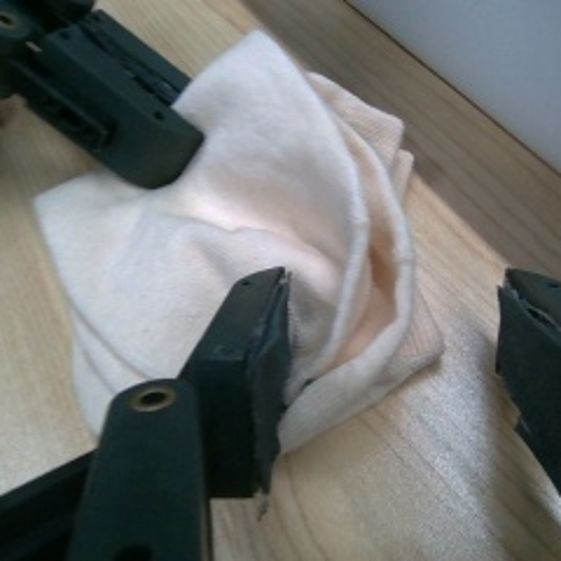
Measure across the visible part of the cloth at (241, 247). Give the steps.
Actual span ≈ 7.2 cm
Opposite edges: (64, 288), (404, 210)
Apparent span = sqrt((404 - 64)^2 + (288 - 210)^2) = 349 px
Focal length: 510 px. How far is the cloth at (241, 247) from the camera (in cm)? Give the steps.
Distance = focal length * actual span / apparent span = 510 * 7.2 / 349 = 10.5 cm
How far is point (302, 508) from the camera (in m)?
0.10
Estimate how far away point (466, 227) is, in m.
0.13
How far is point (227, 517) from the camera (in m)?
0.10
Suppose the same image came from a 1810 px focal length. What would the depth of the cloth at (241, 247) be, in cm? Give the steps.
Distance = focal length * actual span / apparent span = 1810 * 7.2 / 349 = 37.3 cm
